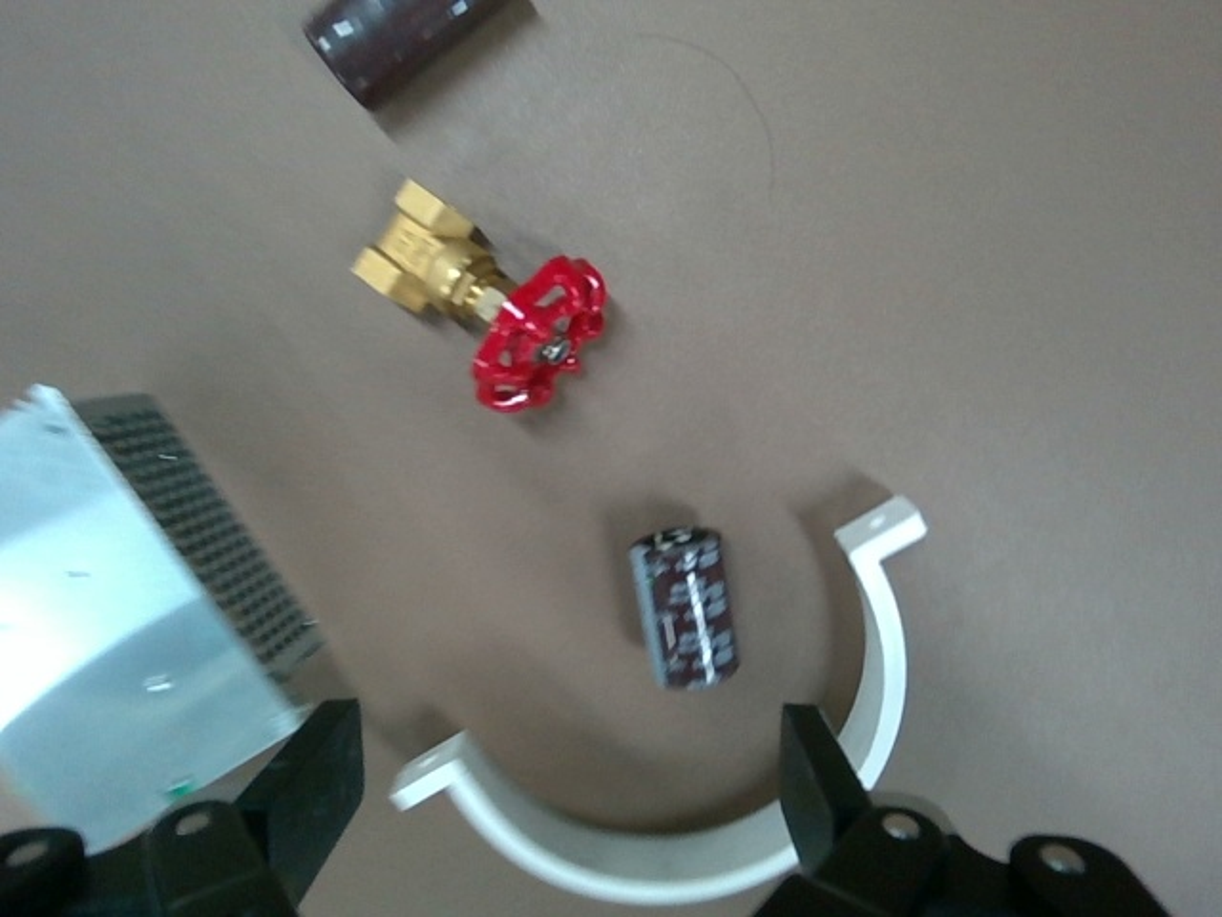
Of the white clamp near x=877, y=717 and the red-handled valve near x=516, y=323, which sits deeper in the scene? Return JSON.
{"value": "white clamp"}

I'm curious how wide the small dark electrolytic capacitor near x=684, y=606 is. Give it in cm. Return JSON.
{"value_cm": 3.0}

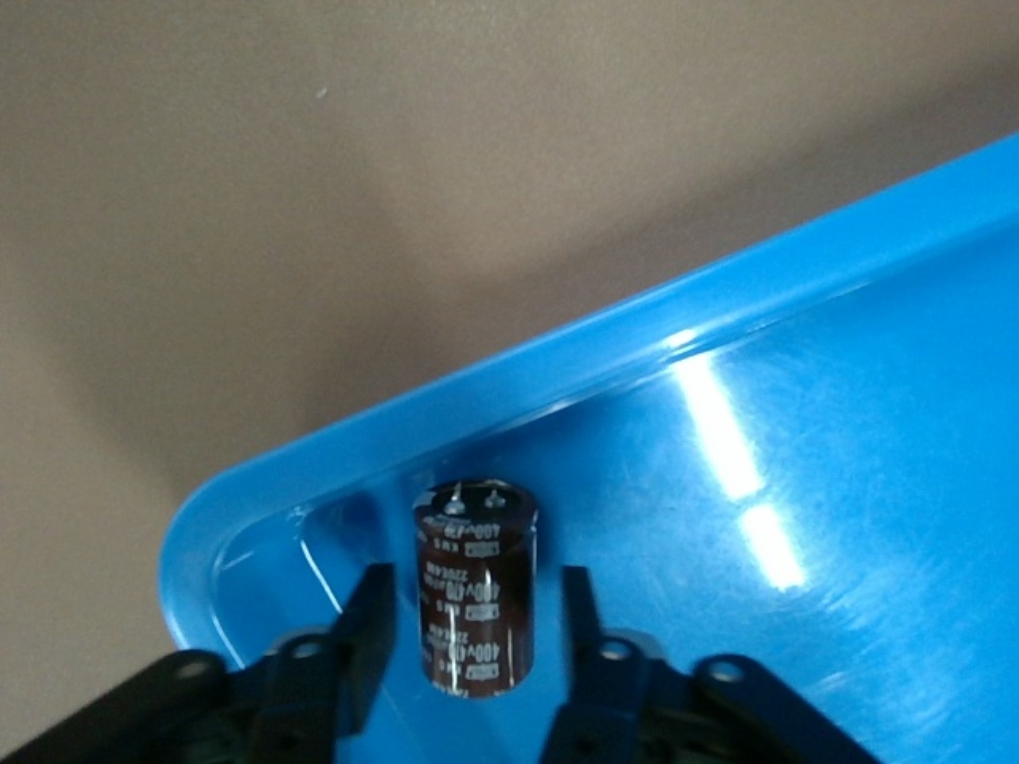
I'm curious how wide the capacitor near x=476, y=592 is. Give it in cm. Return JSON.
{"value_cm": 2.6}

